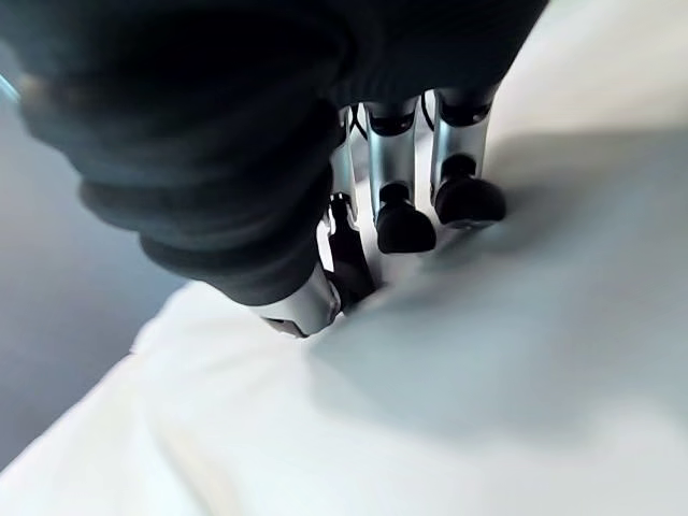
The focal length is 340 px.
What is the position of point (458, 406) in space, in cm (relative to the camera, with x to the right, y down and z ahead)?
(4.0, 4.1, 10.6)

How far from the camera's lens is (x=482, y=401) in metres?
0.102

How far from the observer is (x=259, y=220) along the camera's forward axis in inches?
2.72

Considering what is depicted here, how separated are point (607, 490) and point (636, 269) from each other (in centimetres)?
6.2

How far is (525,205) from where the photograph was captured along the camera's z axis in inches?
5.38

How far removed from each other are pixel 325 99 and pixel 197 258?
0.043 m

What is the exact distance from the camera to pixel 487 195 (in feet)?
0.438

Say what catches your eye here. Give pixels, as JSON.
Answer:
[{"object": "white cloth", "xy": [484, 376]}]

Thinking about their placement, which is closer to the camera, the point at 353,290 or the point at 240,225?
the point at 240,225

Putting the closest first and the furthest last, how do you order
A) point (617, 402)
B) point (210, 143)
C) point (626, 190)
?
1. point (210, 143)
2. point (617, 402)
3. point (626, 190)

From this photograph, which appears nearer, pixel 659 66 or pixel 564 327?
pixel 564 327

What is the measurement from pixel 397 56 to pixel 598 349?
0.092m

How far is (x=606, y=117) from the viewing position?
0.468 feet

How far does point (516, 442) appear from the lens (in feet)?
0.300

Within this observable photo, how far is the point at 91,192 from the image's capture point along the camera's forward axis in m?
0.065

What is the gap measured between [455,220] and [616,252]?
0.051 meters

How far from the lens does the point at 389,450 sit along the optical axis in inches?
4.35

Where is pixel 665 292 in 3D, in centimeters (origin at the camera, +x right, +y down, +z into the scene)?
(9.2, 0.5, 9.2)
